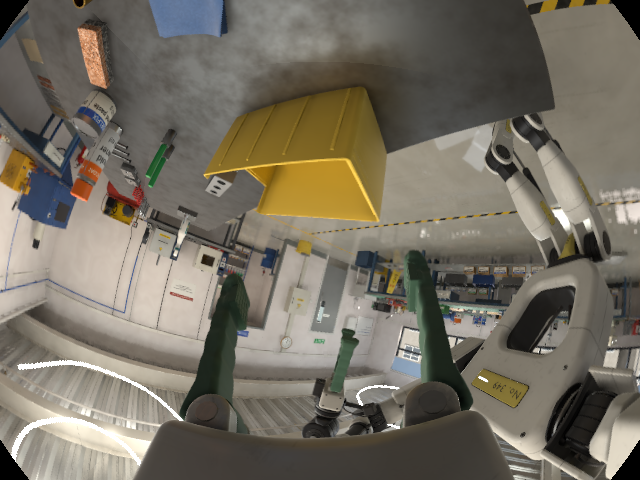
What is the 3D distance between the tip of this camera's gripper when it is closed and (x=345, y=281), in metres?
6.169

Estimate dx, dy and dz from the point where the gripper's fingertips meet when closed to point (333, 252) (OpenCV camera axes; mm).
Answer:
(318, 265, 5204)

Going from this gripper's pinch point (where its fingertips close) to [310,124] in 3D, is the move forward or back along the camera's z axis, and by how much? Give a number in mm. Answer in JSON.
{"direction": "forward", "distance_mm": 65}

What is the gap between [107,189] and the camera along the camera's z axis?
251.6cm

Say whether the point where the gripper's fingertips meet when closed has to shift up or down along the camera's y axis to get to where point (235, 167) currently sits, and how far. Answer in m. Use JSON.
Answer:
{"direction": "up", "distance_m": 0.125}

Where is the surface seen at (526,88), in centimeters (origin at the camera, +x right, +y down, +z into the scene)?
(23.1, -17.0, 13.6)

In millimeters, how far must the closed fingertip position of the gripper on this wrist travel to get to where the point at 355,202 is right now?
203

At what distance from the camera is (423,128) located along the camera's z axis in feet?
0.889

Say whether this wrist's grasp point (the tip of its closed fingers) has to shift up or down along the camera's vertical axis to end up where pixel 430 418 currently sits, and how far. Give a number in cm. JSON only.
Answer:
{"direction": "down", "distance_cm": 2.1}

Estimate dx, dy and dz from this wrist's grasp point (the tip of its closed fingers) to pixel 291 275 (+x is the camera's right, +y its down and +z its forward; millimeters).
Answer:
(-659, 786, 4989)

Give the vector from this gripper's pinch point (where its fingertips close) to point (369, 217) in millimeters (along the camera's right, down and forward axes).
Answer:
(71, -65, 157)

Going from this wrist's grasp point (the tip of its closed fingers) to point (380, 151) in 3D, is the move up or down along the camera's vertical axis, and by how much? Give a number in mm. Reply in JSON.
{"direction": "up", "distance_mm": 161}

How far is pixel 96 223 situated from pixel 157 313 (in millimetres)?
2038

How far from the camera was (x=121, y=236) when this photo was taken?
9.770 feet

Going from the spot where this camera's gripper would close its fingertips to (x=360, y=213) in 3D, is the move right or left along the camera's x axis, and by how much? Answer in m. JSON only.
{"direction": "right", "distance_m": 0.059}

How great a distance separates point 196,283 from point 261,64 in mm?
4412

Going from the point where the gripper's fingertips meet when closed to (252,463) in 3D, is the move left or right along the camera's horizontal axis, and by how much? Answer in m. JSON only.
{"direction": "left", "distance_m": 0.019}

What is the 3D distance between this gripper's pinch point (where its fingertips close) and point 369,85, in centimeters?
23.6

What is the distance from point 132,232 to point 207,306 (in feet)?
6.670

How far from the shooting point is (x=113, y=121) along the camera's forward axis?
14.20 inches
